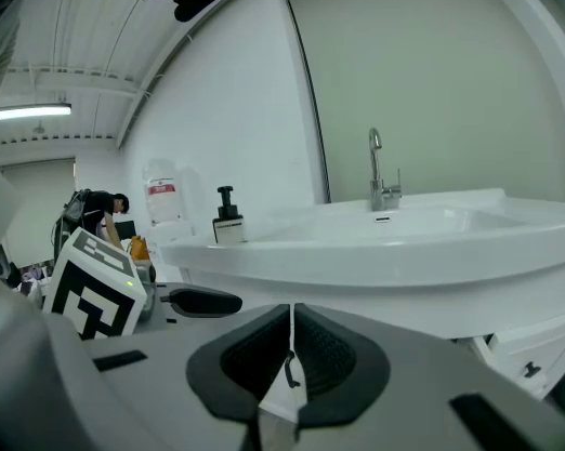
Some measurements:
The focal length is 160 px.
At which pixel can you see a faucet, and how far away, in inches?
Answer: (376, 172), 19 inches
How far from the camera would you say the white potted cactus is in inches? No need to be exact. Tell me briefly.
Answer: The camera can't see the white potted cactus from here.
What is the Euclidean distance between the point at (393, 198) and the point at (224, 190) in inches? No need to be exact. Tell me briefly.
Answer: The distance separating the point at (393, 198) and the point at (224, 190) is roughly 20 inches.
